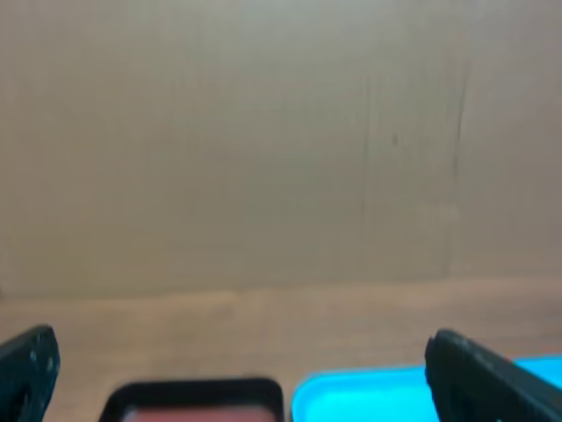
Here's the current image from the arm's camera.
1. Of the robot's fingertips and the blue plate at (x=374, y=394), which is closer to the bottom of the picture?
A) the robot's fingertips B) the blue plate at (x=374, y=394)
B) the blue plate at (x=374, y=394)
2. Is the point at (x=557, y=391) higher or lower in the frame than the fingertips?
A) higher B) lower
B) lower
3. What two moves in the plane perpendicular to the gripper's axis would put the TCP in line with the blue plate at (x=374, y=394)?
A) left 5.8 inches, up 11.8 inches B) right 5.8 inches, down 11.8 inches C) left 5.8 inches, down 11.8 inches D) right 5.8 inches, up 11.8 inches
B) right 5.8 inches, down 11.8 inches
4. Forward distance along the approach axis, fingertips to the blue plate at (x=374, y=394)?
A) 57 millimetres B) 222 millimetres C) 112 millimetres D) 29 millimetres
B) 222 millimetres
